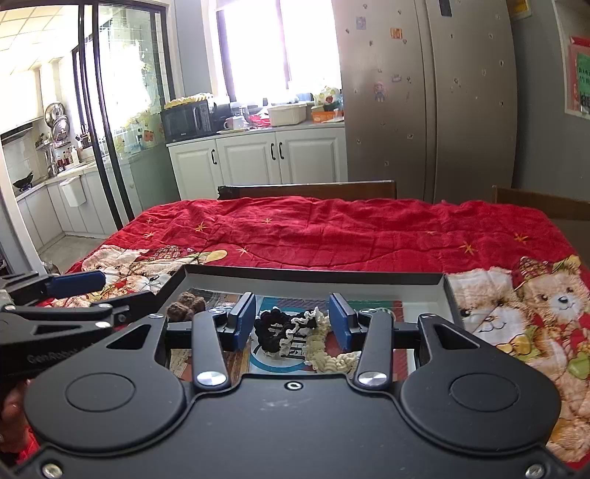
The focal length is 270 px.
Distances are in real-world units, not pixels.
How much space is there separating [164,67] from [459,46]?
218.9cm

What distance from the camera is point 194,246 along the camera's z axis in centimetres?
46.1

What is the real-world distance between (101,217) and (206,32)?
6.536 feet

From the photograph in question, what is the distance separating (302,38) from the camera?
1.727 metres

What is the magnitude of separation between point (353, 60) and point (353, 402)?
1.326 metres

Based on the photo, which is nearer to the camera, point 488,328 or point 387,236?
point 488,328

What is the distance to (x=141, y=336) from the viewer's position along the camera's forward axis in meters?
0.074

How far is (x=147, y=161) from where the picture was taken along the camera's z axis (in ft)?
6.368

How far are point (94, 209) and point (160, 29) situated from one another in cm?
183.9

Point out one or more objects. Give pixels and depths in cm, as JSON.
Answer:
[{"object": "shallow black-rimmed box", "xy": [313, 273], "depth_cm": 30.1}, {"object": "fridge", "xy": [424, 96], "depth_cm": 105.0}, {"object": "cream scrunchie", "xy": [321, 353], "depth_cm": 22.1}, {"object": "red teddy-bear blanket", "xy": [350, 232], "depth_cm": 42.8}, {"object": "brown fuzzy hair clip", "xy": [186, 304], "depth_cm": 25.7}, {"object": "black scrunchie", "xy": [271, 328], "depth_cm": 24.9}]

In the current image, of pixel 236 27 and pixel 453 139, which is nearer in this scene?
pixel 453 139

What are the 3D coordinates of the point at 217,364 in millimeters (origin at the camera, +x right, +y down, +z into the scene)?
(-19, 33, 61)

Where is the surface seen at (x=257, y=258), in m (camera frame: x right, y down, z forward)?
(-0.054, 0.040, 0.413)

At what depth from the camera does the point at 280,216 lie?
0.506 metres

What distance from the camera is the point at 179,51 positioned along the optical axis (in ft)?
6.167

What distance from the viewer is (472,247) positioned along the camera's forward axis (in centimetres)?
35.0

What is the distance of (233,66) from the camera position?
6.446 feet

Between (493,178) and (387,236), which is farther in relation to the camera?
(493,178)
